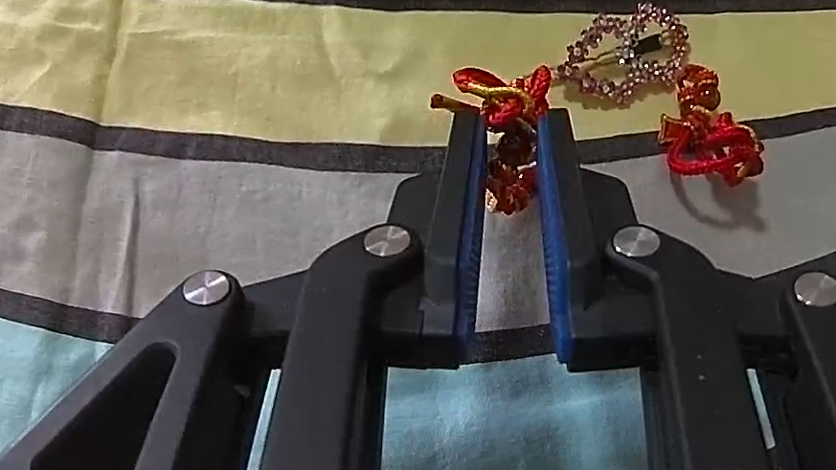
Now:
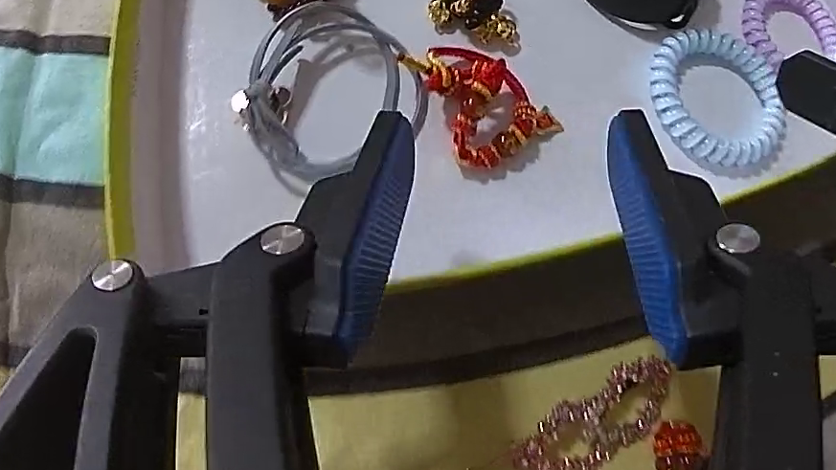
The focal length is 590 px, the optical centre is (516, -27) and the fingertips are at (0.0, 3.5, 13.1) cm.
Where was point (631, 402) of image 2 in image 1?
[656, 45]
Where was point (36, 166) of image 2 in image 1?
out of view
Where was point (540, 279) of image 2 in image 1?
out of view
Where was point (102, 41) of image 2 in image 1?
out of view
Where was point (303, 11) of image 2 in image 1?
out of view
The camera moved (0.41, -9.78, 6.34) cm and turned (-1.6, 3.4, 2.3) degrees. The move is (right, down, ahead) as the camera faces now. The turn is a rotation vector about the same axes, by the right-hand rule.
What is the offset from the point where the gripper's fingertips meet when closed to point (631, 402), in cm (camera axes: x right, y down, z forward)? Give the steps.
In image 1: (656, 45)
Lens distortion: too large to triangulate
Depth ≈ 12.6 cm
Right of the camera ≈ 3.1 cm
Down from the camera ≈ 11.6 cm
From the fingertips = (right, down, depth) - fingertips = (3.1, 11.6, 12.6) - (0.0, 3.5, 13.1) = (3.1, 8.1, -0.5) cm
Between the fingers? no
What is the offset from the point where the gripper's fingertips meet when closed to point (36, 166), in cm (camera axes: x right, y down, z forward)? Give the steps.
In image 1: out of view, so can't triangulate
Depth ≈ 12.3 cm
Right of the camera ≈ -14.0 cm
Down from the camera ≈ 5.6 cm
From the fingertips = (right, down, depth) - fingertips = (-14.0, 5.6, 12.3) - (0.0, 3.5, 13.1) = (-14.0, 2.1, -0.8) cm
Between the fingers? no
